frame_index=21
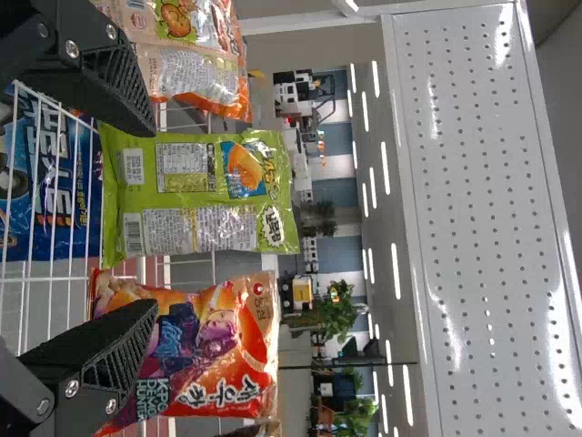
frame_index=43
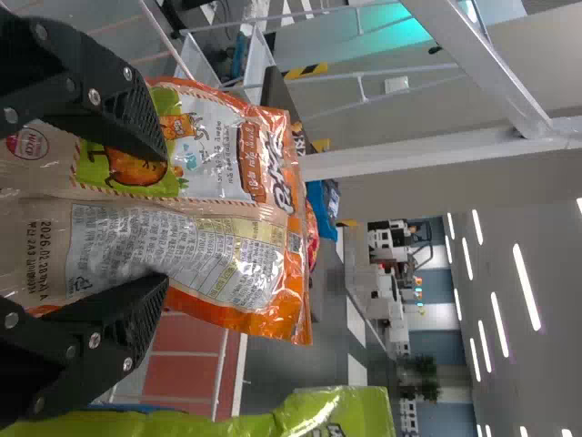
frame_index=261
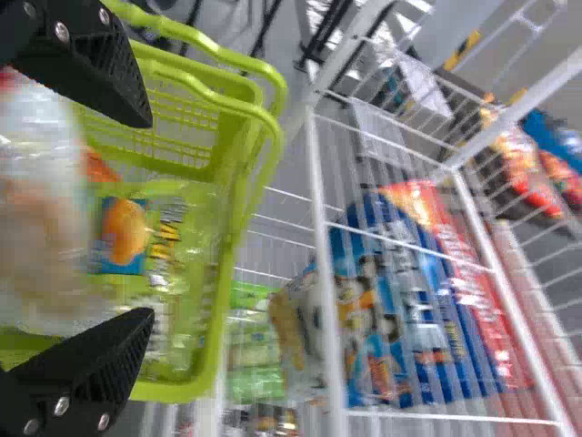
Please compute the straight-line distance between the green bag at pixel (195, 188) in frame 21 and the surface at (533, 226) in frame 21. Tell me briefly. Around 39.8 centimetres, point to point.
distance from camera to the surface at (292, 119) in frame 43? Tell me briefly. 139.5 centimetres or so.
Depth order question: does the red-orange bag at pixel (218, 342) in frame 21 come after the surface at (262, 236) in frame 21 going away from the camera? No
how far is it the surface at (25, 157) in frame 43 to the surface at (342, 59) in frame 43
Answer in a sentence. They're about 222.1 centimetres apart.
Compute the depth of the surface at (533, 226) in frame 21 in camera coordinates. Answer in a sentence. It's 42.3 centimetres away.
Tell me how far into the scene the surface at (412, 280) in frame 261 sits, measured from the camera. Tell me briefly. Approximately 41.9 centimetres.
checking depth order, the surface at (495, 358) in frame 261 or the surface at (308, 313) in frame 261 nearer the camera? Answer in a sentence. The surface at (495, 358) in frame 261 is nearer.
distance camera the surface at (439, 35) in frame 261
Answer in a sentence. I'd estimate 238.7 centimetres.
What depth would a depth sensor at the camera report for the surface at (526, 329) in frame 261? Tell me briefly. Depth: 39.4 centimetres.
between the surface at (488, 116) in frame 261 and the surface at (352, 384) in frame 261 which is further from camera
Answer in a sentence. The surface at (488, 116) in frame 261 is the farther one.
